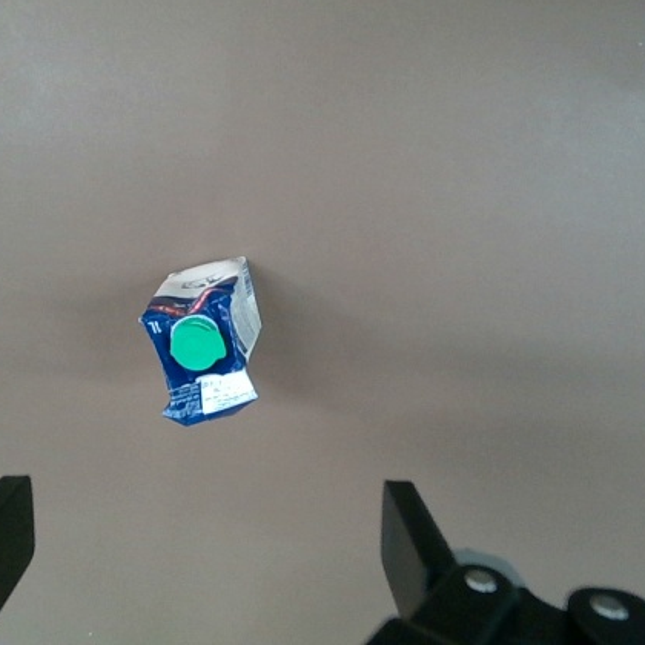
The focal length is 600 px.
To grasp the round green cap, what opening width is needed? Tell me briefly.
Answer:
Around 32 millimeters across.
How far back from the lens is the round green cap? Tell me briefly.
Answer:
Estimated at 363 millimeters.
